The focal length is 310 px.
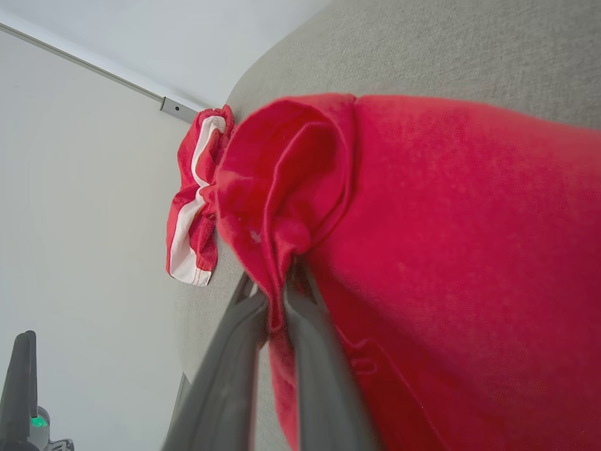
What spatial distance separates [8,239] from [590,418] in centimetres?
97.2

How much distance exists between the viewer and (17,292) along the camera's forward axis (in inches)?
27.03

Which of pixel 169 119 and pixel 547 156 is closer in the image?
pixel 547 156

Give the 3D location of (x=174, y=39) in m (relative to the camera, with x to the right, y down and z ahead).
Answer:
(-0.273, -0.405, 0.641)

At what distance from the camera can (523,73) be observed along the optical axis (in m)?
0.129

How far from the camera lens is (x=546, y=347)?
0.287ft

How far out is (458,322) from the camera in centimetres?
10.3

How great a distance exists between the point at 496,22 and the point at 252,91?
30.0cm

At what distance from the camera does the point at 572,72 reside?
0.377ft

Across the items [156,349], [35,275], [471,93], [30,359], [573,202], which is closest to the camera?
[573,202]

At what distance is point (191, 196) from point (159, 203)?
23.12 inches

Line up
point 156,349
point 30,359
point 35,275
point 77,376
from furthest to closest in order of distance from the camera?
point 156,349 → point 77,376 → point 35,275 → point 30,359

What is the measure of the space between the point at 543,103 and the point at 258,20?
1.821 feet

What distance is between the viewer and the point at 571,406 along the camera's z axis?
8.1 centimetres

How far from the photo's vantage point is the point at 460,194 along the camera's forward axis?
10.7cm

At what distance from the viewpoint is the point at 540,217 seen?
92 mm

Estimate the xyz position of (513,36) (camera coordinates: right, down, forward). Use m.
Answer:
(0.096, -0.085, 0.137)

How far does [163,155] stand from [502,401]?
94.9cm

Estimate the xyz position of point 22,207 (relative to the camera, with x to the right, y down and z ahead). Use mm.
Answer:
(-668, -44, 685)

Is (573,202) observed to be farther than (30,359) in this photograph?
No

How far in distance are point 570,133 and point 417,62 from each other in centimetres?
10.6

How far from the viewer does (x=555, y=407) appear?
3.30 inches

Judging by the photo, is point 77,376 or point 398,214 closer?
point 398,214
